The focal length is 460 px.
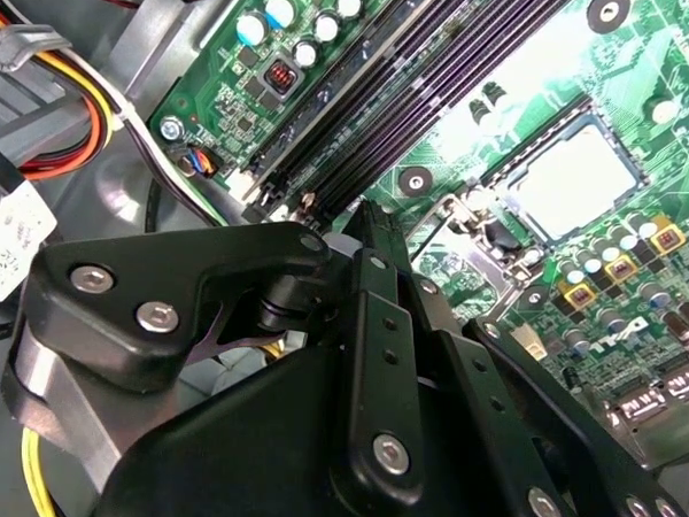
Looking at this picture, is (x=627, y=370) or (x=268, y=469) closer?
(x=268, y=469)

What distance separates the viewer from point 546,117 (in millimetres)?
152

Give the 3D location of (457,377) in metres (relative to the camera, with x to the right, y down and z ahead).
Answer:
(0.022, 0.023, 0.088)

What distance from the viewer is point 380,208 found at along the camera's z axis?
6.33 inches

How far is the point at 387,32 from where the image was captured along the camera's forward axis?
115mm

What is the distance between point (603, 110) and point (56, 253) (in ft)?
0.528

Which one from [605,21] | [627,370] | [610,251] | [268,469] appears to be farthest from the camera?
[627,370]

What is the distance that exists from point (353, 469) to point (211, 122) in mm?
126

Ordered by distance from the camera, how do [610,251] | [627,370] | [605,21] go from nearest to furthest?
[605,21]
[610,251]
[627,370]

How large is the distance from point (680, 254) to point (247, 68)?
0.587 feet

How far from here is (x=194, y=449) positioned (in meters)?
0.057

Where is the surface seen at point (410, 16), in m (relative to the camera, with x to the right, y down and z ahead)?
(0.016, -0.057, 0.108)

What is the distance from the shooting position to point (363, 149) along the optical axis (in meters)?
0.153

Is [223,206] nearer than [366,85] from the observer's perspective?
No

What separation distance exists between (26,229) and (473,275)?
15.2 centimetres

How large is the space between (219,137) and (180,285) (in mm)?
89

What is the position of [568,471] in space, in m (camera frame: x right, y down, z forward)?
(0.046, 0.044, 0.093)

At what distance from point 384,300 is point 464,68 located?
8.2cm

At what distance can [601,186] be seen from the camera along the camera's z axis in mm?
158

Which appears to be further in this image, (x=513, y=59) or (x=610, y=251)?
(x=610, y=251)

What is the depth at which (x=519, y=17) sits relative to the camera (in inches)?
5.21

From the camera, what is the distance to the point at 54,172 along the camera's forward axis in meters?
0.124

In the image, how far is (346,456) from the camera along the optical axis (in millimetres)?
61
